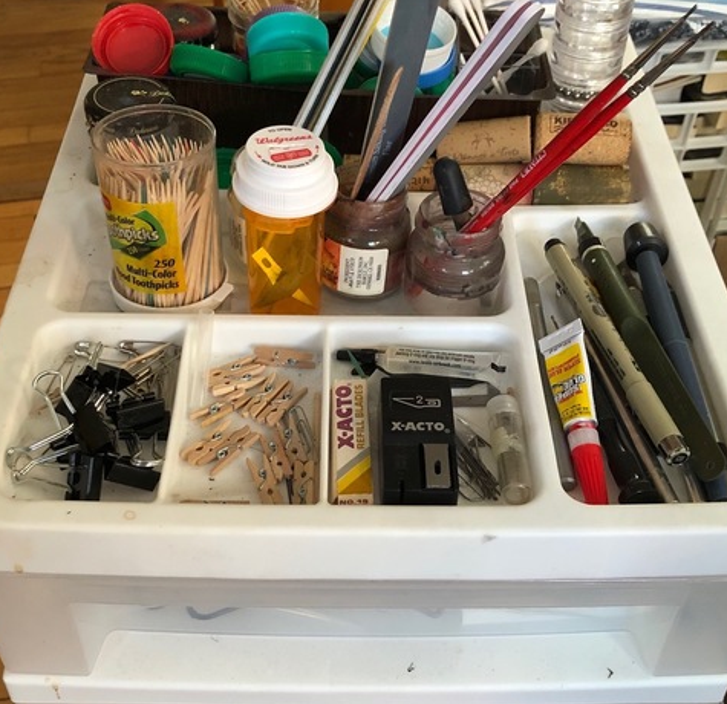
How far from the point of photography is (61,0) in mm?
2227

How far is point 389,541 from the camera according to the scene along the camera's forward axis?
1.76 ft

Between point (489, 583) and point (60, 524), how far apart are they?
0.79ft

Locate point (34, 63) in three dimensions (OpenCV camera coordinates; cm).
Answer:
(-68, -59, 203)

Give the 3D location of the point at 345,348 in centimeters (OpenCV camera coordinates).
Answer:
(-1, 0, 66)

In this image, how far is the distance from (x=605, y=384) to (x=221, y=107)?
352mm

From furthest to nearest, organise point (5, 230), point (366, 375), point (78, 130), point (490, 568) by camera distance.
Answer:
point (5, 230) → point (78, 130) → point (366, 375) → point (490, 568)

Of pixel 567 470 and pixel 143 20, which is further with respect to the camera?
pixel 143 20

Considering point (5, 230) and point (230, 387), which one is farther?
point (5, 230)

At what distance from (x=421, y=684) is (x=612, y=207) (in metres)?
0.37

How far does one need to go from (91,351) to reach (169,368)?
0.17 ft

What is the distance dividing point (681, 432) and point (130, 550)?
0.33 metres

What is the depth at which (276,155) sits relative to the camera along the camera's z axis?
608 mm

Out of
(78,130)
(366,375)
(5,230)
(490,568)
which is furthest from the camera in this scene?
(5,230)

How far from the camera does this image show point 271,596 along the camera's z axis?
59cm

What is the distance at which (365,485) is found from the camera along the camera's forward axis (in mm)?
583

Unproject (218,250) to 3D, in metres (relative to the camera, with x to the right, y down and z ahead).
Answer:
(-0.10, -0.07, 0.67)

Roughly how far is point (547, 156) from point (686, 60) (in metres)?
0.51

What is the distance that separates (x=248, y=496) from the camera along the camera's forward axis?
0.59 meters

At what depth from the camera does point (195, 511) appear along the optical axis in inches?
21.5

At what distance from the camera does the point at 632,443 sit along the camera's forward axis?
604mm

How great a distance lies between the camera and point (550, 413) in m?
0.63

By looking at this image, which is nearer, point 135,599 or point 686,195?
point 135,599
